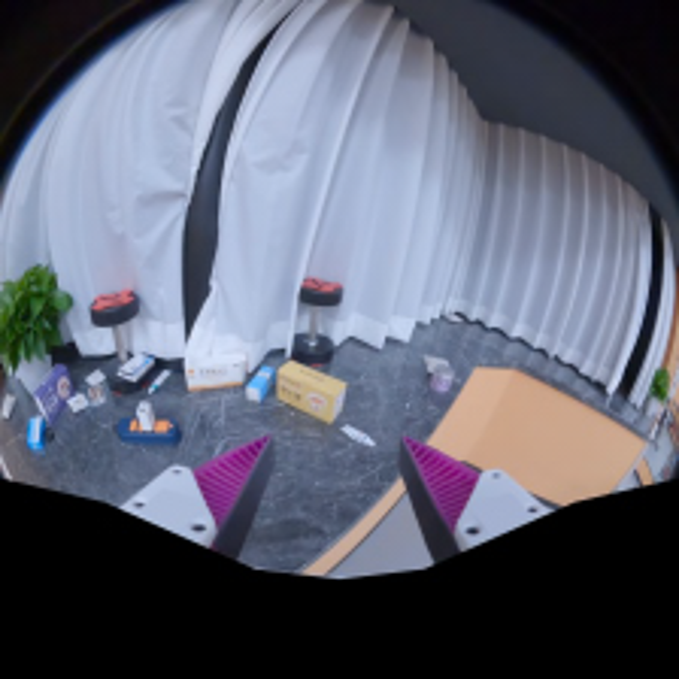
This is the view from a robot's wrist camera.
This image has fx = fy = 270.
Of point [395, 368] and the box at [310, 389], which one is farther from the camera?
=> Depth comparison of the box at [310, 389] and point [395, 368]: the farther is point [395, 368].
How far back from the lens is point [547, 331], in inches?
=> Point [547, 331] sits 55.4 in from the camera.
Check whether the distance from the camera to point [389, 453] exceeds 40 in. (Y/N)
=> N
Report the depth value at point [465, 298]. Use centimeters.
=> Along the camera's viewing axis, point [465, 298] is 171.1 cm out.
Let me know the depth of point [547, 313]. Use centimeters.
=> Point [547, 313] is at a depth of 134.6 cm.
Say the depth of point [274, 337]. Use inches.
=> In this image, the depth of point [274, 337] is roughly 34.2 in.
